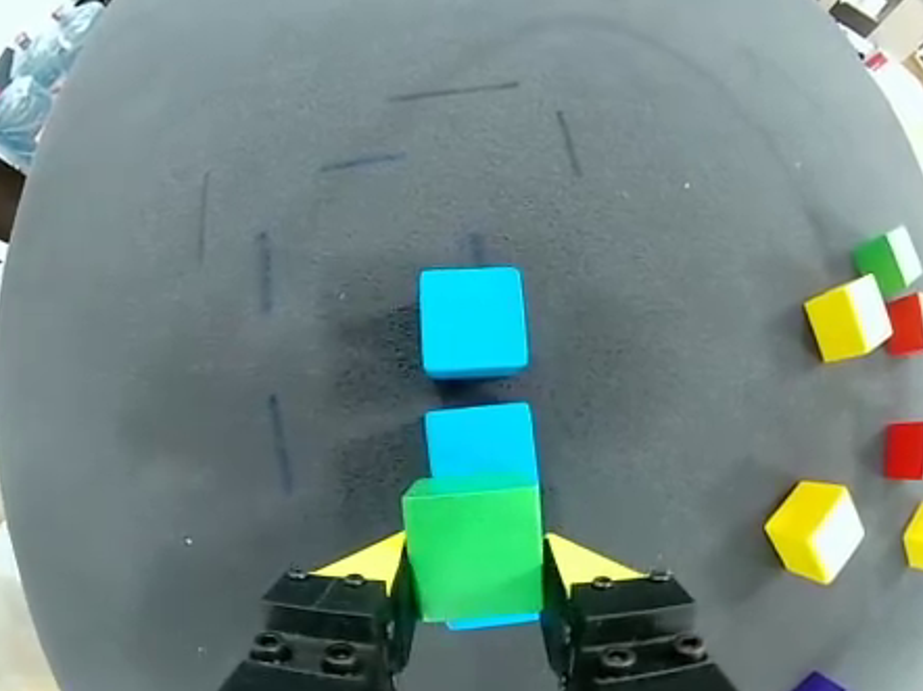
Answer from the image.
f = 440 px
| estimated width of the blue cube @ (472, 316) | 30mm |
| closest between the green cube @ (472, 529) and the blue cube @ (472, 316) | the green cube |
